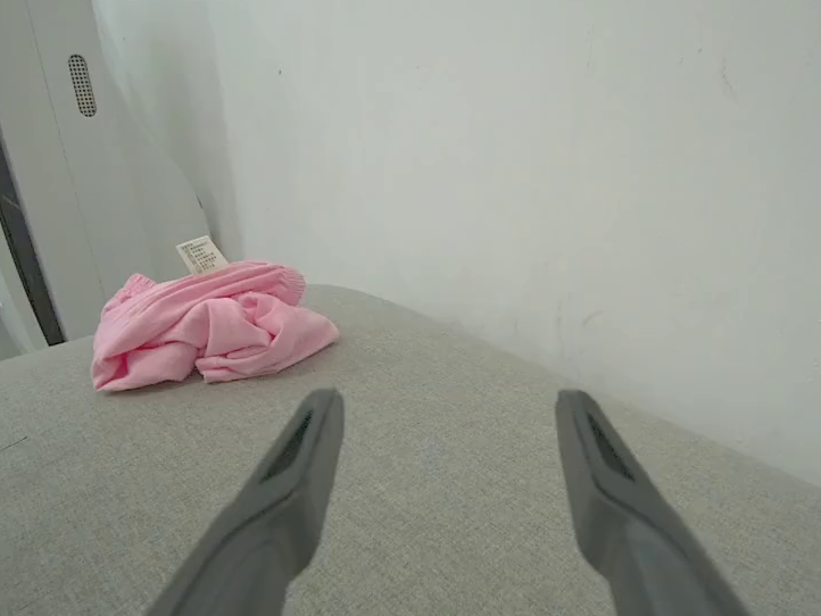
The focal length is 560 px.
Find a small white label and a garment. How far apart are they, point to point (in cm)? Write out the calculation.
Small white label: at (200, 255), depth: about 40.1 cm
Garment: at (206, 327), depth: about 39.0 cm
Gap across the image: about 5.3 cm
Depth gap = 40.1 - 39.0 = 1.1 cm
Total distance = sqrt(gap across the image^2 + depth gap^2) = sqrt(5.3^2 + 1.1^2) = 5.4 cm
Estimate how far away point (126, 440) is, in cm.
33.0
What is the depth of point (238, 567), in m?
0.07
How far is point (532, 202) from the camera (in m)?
0.60
